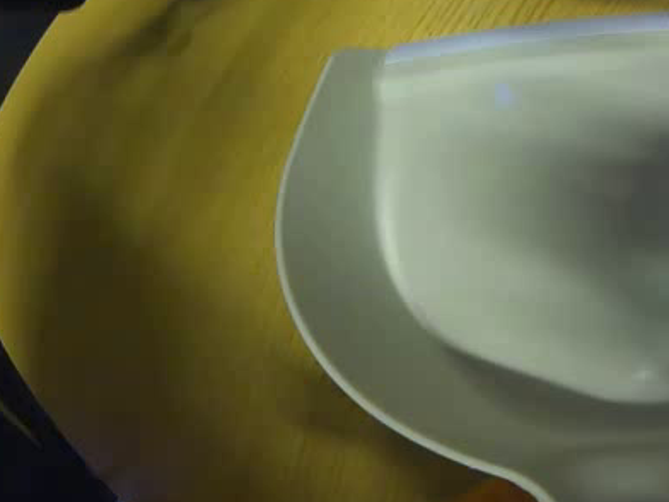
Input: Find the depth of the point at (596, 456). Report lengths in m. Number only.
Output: 0.111
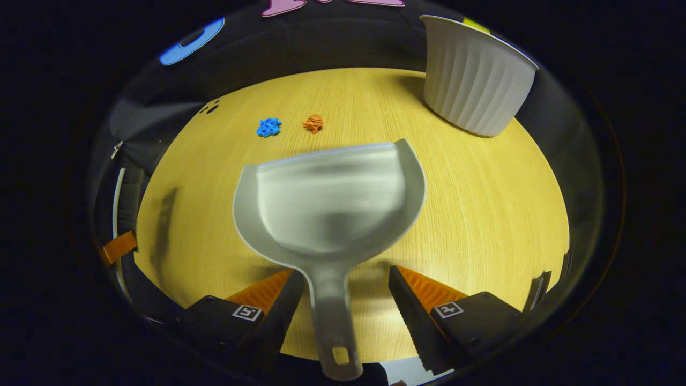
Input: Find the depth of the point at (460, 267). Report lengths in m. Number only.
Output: 0.137
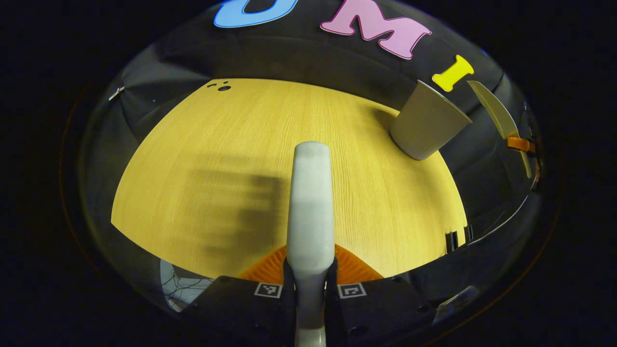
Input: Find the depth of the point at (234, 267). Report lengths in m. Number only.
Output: 0.184
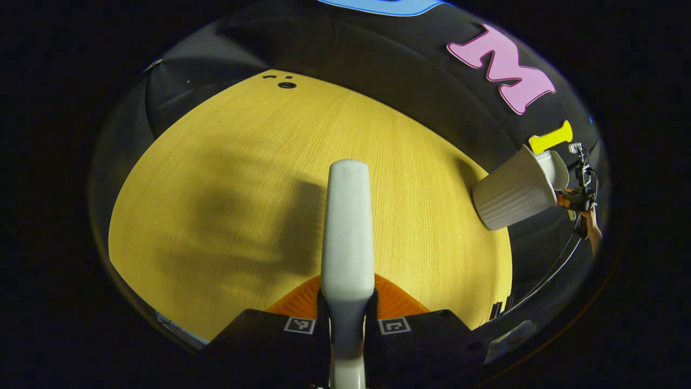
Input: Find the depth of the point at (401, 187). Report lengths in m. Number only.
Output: 0.325
